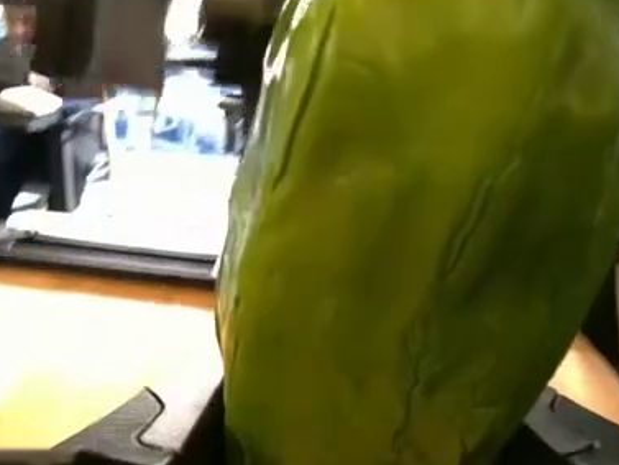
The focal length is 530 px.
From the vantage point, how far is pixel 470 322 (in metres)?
0.059

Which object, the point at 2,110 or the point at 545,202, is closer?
the point at 545,202

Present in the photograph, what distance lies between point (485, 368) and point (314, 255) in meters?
0.024

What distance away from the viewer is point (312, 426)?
0.210 ft

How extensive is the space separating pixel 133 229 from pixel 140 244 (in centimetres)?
5.1

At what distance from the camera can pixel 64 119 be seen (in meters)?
2.156

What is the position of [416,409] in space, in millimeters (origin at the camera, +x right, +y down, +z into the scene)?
(13, 21, 62)

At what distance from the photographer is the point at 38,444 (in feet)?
1.193

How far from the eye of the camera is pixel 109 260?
0.618 m

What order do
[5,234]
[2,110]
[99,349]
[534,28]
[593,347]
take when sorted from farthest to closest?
1. [2,110]
2. [5,234]
3. [593,347]
4. [99,349]
5. [534,28]

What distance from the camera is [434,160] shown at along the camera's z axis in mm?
53

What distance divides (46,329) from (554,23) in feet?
1.767

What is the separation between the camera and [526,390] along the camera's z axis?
64 millimetres

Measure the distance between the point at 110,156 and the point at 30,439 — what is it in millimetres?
2772

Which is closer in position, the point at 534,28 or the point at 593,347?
the point at 534,28

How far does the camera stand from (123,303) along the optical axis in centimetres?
56.2

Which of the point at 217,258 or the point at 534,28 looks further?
the point at 217,258

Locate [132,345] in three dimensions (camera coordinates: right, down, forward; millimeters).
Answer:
(-167, 107, 490)

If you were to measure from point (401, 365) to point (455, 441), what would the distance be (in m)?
0.014

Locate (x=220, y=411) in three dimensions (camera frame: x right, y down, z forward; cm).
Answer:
(-1.2, 2.4, 7.0)

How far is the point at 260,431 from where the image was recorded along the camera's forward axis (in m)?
0.066

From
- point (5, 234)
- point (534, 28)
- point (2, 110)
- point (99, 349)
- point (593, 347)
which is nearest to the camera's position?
point (534, 28)

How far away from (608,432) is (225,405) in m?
0.046
